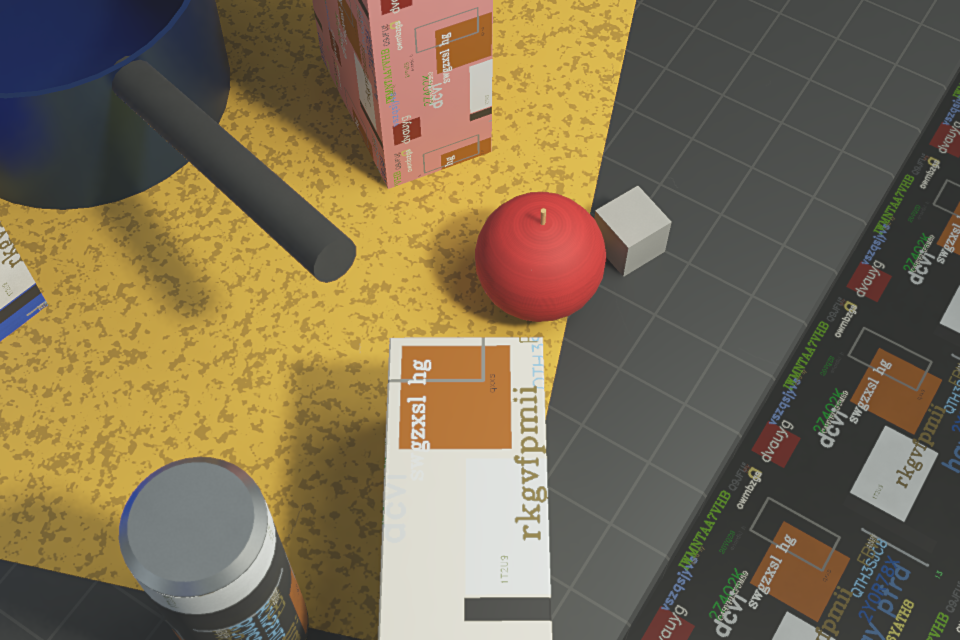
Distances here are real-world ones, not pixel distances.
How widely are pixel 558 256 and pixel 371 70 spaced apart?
0.127 meters

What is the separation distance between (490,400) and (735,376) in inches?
6.11

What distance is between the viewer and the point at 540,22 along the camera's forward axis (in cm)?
75.1

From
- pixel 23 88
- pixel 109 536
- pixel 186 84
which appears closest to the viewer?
pixel 109 536

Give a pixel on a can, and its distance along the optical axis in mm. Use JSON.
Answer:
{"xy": [211, 554], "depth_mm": 449}

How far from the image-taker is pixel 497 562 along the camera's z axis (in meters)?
0.505

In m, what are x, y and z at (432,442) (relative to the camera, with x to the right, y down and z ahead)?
(-0.020, 0.051, 0.531)

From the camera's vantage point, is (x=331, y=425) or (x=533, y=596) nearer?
(x=533, y=596)

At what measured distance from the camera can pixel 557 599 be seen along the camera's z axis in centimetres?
57.9

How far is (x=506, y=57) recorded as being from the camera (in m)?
0.738

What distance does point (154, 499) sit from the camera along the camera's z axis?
18.08 inches

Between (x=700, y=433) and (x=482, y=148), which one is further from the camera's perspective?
(x=482, y=148)

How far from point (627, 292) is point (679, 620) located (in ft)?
3.146

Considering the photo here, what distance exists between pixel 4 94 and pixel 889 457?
1.303m

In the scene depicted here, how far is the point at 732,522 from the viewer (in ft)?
5.217

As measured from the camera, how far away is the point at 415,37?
1.971ft

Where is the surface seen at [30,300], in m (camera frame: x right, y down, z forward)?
(-0.225, -0.010, 0.642)

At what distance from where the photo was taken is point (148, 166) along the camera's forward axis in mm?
678
